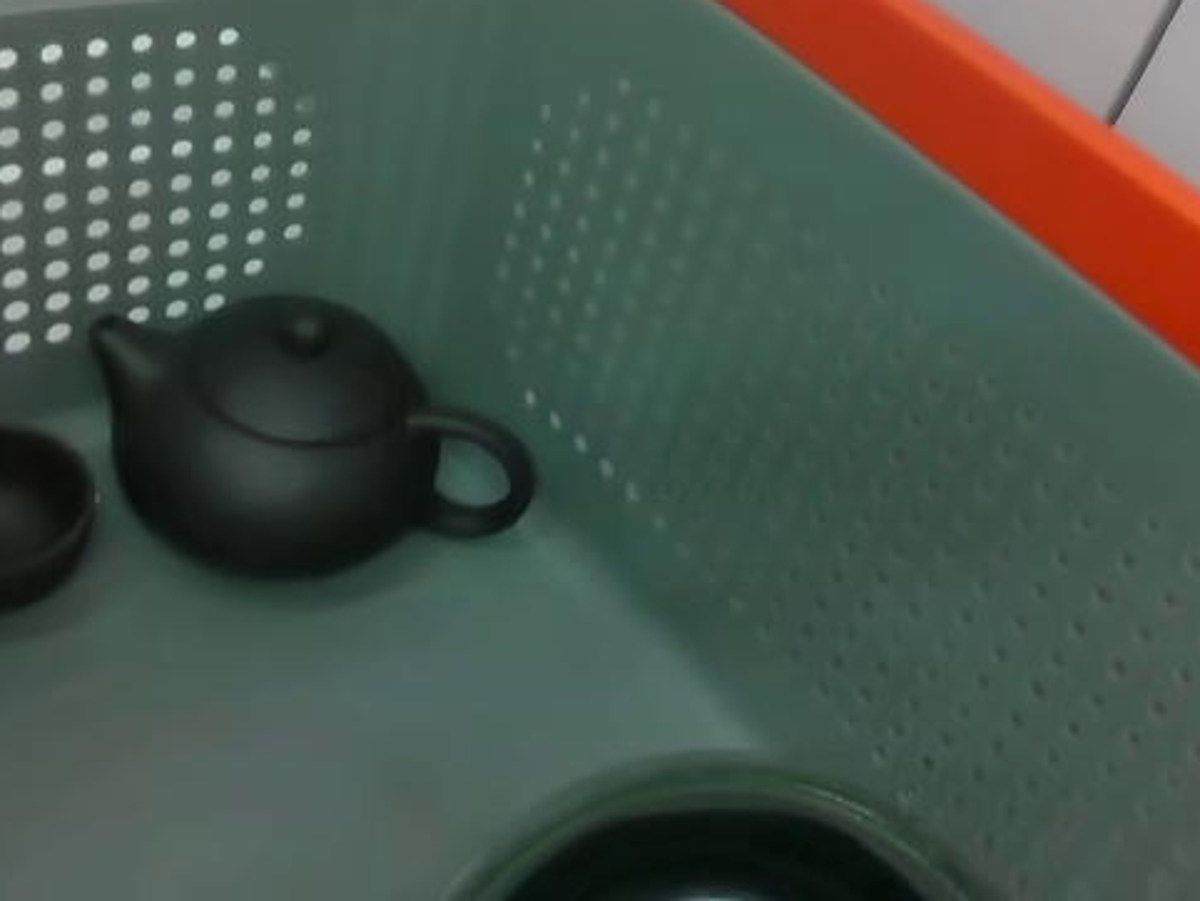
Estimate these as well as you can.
**What's the range from the camera to the dark teapot near (277,429)? Answer in centimeters. No need to be exact. Answer in a sentence.**
It's roughly 39 cm from the lens.

**i wonder if the dark teapot near (277,429) is wider than 22 cm
Write 1 for yes and 0 for no.**
0

